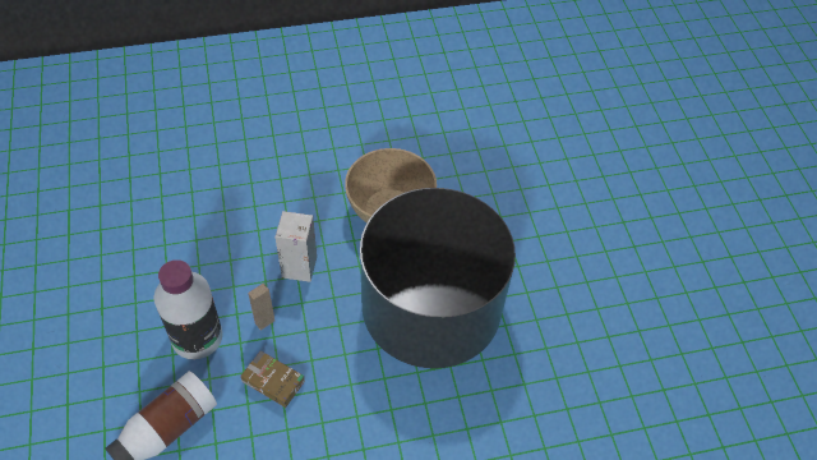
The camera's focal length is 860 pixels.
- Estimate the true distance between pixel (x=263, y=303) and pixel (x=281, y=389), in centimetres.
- 8.8 cm
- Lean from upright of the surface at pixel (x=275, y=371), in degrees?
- 90 deg
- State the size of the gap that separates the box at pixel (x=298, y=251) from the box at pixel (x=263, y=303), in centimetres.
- 4.7 cm
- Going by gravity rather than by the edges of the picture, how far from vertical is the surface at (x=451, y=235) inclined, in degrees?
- 0 deg
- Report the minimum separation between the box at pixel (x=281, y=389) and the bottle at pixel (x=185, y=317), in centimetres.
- 4.5 cm
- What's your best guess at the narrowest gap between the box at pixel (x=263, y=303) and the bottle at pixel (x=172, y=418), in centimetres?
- 8.7 cm
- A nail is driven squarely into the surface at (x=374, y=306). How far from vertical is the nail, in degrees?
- 90 deg
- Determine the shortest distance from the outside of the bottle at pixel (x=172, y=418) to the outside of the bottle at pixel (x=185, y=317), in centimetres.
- 2.7 cm
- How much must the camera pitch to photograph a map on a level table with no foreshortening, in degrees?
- 35 deg
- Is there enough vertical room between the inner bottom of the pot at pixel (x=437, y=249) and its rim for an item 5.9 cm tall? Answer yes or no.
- yes
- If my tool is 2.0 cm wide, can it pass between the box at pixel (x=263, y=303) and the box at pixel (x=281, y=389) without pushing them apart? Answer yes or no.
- yes
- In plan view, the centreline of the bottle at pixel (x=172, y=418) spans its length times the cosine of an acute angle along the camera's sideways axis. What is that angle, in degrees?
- 46 deg
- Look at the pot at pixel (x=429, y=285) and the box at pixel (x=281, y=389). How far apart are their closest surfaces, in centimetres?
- 8.4 cm
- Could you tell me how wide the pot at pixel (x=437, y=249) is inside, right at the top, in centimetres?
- 15.0 cm
